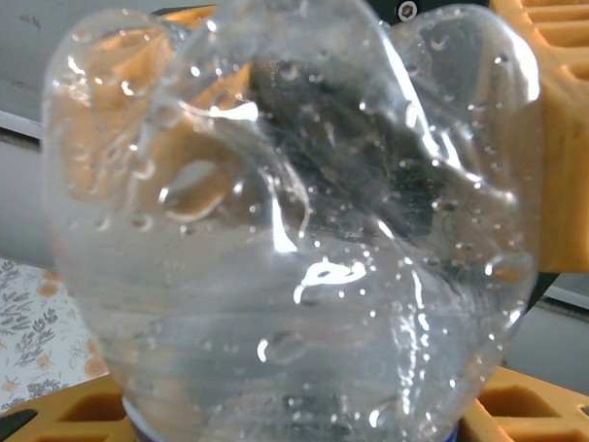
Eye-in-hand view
Query: How much depth separates point (59, 421) from point (22, 389)?
Result: Around 0.417 metres
Query: Which of these two is further from the camera: point (243, 232), point (18, 354)?
Result: Point (18, 354)
Query: Please compute the straight-line distance between point (59, 421) and the bottle near (292, 235).
Result: Around 0.055 metres
